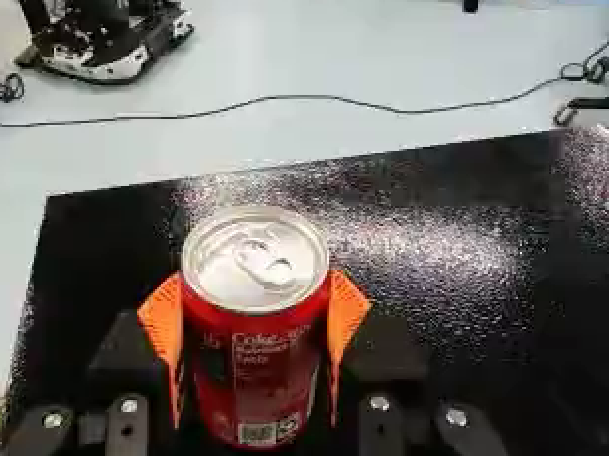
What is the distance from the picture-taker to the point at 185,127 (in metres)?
1.731

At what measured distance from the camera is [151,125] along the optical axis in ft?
5.675

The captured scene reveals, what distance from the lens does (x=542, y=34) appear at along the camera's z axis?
2310 mm

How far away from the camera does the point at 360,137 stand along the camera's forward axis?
1.743m

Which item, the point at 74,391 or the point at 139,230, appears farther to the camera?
the point at 139,230

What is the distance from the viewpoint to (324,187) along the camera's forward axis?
0.375 metres

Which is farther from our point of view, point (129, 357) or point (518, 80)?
point (518, 80)

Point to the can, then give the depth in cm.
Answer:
[256, 359], 18.1 cm

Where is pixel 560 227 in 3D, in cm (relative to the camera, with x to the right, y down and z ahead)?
(17.9, -0.1, 35.7)

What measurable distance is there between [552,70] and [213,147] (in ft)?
4.843

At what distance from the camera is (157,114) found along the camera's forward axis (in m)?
1.775

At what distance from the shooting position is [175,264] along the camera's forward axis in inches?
12.47

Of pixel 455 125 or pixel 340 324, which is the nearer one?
pixel 340 324

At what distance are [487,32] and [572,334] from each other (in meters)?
2.354

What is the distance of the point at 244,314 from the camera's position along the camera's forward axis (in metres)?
0.166

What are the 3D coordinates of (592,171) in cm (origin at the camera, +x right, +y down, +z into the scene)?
(22.5, -4.5, 39.9)

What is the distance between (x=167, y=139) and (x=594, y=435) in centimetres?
161.5

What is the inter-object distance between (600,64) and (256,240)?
226.0 cm
